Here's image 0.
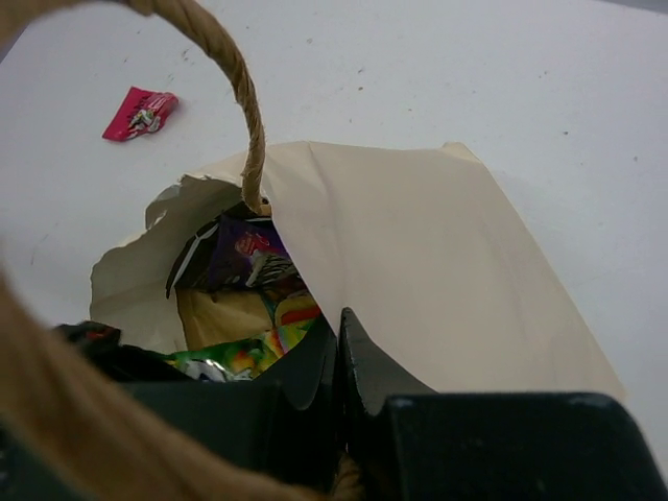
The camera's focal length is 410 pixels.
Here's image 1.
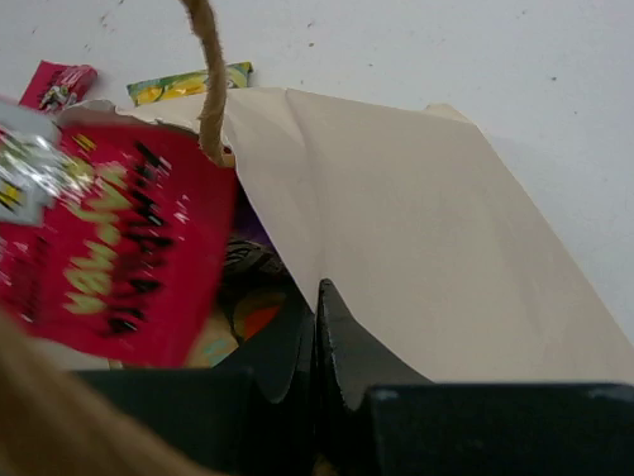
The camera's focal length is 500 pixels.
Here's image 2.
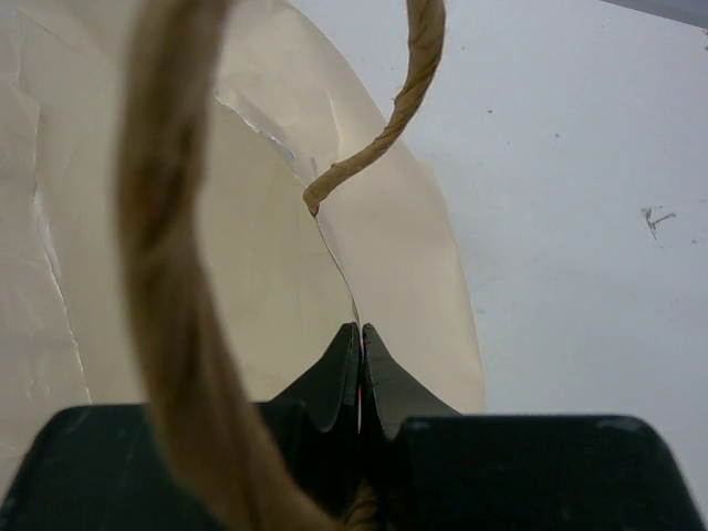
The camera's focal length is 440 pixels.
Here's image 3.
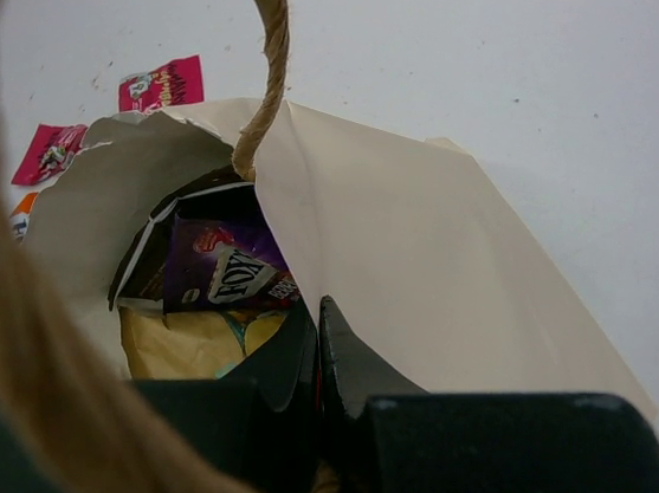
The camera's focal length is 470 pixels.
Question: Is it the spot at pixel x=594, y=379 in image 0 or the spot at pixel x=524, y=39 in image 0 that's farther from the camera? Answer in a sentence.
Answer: The spot at pixel x=524, y=39 in image 0 is more distant.

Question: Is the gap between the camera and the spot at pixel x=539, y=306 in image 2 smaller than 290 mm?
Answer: no

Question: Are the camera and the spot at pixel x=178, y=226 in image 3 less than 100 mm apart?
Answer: no

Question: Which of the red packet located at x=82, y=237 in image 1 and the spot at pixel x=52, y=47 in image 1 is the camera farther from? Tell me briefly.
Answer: Farther: the spot at pixel x=52, y=47 in image 1

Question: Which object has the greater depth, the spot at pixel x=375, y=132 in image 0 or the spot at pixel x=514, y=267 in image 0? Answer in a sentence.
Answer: The spot at pixel x=375, y=132 in image 0, it's more distant.

